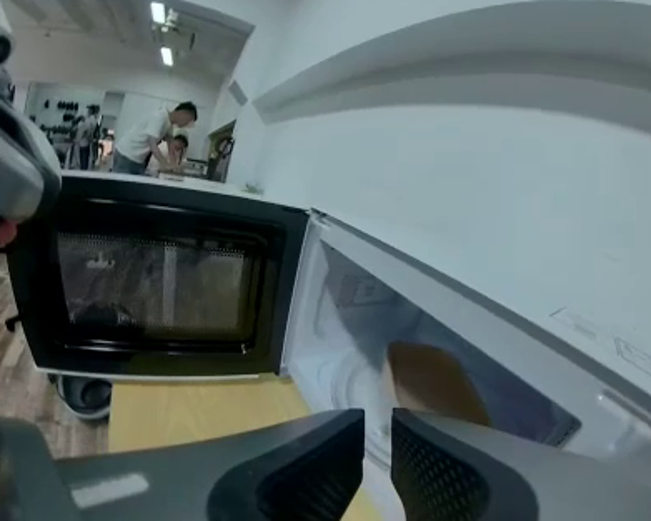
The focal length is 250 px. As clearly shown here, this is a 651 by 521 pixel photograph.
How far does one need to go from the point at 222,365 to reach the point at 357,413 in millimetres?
282

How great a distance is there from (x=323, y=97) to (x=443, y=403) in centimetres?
149.7

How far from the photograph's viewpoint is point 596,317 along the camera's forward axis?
265mm

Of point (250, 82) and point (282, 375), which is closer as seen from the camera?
point (282, 375)

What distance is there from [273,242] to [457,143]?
0.56m

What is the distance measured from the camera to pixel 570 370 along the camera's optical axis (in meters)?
0.07

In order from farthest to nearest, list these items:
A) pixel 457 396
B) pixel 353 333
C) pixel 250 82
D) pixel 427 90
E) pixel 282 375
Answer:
1. pixel 250 82
2. pixel 427 90
3. pixel 353 333
4. pixel 282 375
5. pixel 457 396

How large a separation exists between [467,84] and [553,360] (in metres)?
0.76

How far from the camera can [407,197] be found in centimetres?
69.3

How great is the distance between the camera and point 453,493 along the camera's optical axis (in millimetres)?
51

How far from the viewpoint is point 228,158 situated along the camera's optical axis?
227.1 cm

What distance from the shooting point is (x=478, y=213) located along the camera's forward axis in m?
0.50

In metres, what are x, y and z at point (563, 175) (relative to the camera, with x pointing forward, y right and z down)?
(0.343, 0.443, -0.182)

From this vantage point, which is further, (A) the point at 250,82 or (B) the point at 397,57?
(A) the point at 250,82

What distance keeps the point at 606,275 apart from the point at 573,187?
0.587ft

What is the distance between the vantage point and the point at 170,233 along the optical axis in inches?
10.04

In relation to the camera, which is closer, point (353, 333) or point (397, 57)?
point (353, 333)

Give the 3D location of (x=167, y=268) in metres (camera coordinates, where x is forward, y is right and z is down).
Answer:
(0.273, -0.179, 0.006)

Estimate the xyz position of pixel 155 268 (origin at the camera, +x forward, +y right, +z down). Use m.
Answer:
(0.267, -0.191, 0.005)

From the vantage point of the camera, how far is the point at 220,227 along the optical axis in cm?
26.6

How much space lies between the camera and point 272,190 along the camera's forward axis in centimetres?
171.2

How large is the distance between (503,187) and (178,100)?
19.539ft

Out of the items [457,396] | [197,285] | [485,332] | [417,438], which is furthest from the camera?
[197,285]
